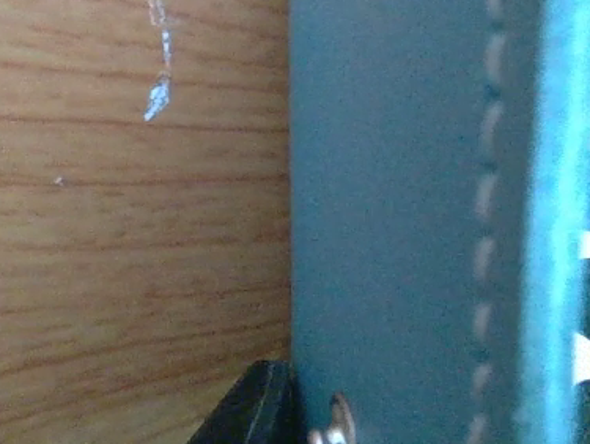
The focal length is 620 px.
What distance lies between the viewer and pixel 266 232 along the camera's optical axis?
0.329ft

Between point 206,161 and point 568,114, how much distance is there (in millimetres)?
59

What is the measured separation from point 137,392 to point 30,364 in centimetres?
1.6

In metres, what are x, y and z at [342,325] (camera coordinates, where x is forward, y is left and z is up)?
(0.074, -0.006, -0.012)

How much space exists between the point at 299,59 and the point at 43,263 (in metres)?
0.044

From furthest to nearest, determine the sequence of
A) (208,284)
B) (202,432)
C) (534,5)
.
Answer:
1. (208,284)
2. (202,432)
3. (534,5)

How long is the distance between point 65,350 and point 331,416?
0.117 feet

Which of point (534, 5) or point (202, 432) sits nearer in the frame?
point (534, 5)

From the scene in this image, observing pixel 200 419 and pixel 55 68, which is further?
pixel 200 419

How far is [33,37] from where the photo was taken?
73 millimetres

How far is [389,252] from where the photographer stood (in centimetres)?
6.1

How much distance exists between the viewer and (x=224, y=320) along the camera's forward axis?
0.099 metres

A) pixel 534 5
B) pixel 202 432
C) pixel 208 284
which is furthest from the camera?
pixel 208 284

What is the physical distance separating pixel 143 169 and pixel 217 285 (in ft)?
0.073

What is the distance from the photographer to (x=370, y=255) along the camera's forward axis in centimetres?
6.6

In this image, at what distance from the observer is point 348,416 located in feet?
0.240

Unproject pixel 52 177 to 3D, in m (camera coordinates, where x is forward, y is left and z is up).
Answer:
(0.077, 0.030, 0.006)

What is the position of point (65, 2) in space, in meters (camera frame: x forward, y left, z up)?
(0.074, 0.028, 0.027)

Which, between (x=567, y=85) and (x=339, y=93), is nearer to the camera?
(x=567, y=85)

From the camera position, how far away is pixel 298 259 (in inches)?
3.66

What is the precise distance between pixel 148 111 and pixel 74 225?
0.058 feet

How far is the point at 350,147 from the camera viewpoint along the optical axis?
0.230ft

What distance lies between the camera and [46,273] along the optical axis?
0.261ft
